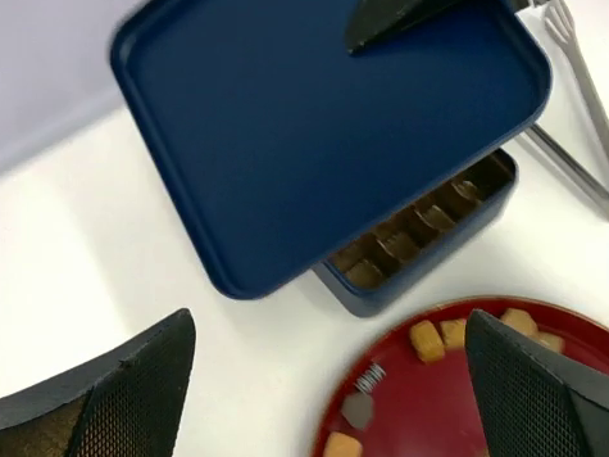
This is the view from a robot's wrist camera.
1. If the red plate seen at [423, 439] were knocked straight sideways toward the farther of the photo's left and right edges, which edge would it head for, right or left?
left
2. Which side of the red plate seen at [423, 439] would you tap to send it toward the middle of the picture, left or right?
right
